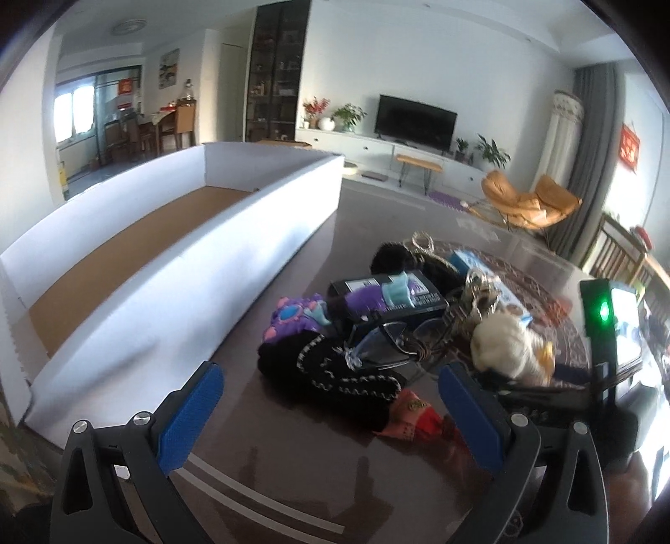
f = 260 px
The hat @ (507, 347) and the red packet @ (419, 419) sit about 4.0 inches from each other.
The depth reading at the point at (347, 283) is 10.4 inches.
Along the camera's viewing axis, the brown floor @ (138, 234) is 14.4 inches out.
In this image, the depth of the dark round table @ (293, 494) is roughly 5.5 inches.
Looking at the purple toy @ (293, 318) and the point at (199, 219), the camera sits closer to the purple toy @ (293, 318).
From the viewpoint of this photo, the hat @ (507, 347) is 7.4 inches away.
